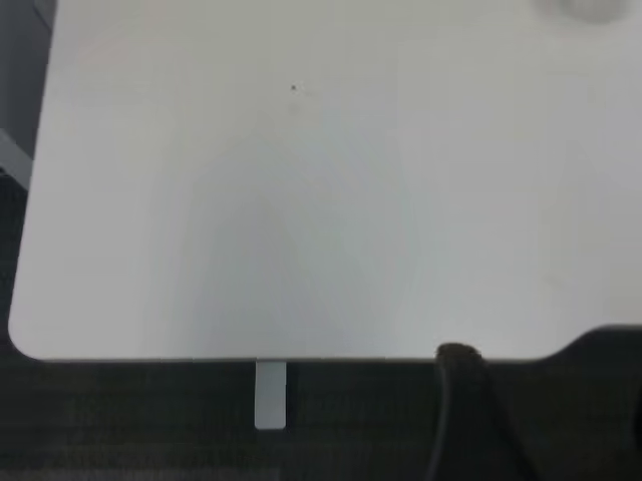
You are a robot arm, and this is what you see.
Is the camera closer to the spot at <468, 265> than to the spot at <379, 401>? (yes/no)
yes
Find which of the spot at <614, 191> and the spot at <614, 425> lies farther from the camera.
spot at <614, 425>
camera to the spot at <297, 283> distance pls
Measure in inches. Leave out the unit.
19.5
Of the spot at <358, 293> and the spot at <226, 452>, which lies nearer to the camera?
spot at <358, 293>
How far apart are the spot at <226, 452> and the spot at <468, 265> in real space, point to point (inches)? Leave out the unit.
40.2
